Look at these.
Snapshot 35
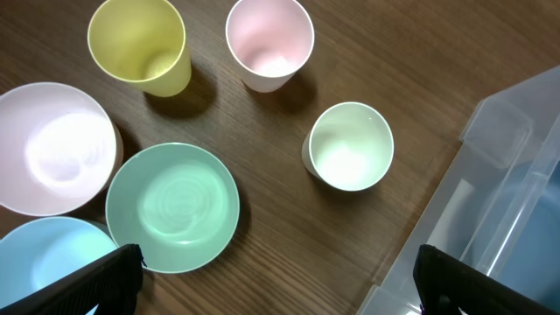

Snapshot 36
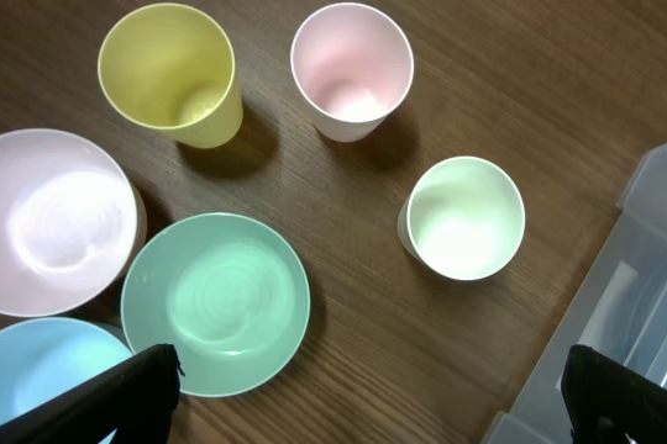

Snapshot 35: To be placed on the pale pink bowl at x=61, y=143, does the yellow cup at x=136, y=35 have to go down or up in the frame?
down
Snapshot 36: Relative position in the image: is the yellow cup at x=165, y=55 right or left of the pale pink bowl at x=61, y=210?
right
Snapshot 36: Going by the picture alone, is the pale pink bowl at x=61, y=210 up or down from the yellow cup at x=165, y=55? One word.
down
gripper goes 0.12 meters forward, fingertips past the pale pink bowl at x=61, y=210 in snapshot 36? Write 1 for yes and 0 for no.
0
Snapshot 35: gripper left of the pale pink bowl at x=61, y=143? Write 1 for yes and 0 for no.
0
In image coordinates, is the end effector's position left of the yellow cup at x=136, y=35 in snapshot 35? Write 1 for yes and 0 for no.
0
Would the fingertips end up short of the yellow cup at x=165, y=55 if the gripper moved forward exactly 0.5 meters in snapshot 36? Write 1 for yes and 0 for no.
0
